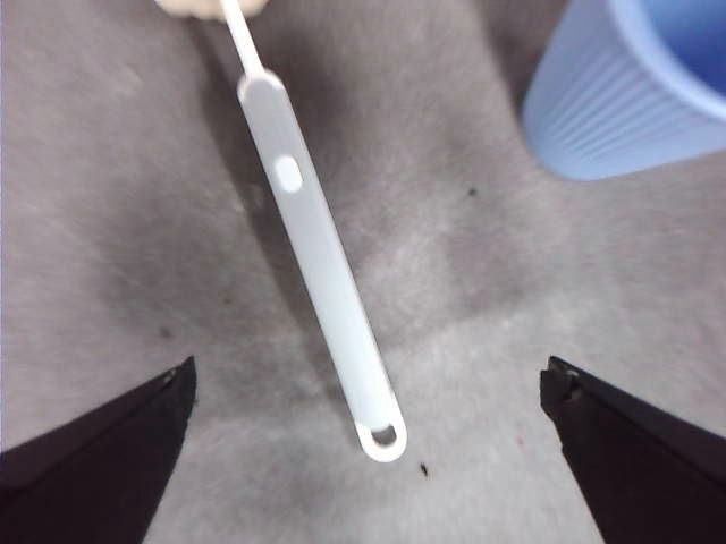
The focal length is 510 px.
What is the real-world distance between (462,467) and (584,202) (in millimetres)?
128

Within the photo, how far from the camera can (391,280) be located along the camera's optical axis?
224 mm

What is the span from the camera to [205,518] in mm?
212

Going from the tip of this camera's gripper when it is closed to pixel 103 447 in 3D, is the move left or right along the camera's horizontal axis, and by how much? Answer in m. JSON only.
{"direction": "left", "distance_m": 0.048}

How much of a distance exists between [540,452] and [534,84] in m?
0.15

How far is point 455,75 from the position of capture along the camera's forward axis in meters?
0.23

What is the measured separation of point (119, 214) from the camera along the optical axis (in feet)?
0.73

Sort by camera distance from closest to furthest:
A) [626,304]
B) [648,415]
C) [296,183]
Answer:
[648,415]
[296,183]
[626,304]

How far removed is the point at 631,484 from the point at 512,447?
128mm

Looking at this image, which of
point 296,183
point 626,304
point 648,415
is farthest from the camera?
point 626,304

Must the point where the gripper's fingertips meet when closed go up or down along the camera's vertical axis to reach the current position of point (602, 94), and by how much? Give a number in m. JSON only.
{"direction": "up", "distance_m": 0.080}

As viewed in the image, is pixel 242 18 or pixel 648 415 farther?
pixel 242 18

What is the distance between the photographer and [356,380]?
0.21 metres

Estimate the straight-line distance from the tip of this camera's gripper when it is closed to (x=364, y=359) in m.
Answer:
0.08

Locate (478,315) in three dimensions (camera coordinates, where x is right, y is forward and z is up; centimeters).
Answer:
(4.6, 22.5, -1.9)

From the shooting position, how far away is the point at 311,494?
215 mm

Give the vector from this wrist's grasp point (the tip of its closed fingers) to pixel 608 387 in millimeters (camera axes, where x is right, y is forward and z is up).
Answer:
(51, -20, 2)

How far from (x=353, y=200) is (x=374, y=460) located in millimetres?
112

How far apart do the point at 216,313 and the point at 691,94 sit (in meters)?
0.18

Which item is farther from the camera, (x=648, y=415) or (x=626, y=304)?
(x=626, y=304)

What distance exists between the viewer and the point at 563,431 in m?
0.12

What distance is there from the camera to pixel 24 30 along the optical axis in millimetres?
227

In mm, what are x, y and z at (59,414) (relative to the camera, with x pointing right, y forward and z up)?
(-129, 213, -58)

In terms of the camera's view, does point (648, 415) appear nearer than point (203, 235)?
Yes

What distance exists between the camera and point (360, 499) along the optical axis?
8.51 inches

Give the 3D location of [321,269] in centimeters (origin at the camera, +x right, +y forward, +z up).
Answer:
(-2.0, 20.8, 0.1)

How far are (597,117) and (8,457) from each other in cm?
17.4
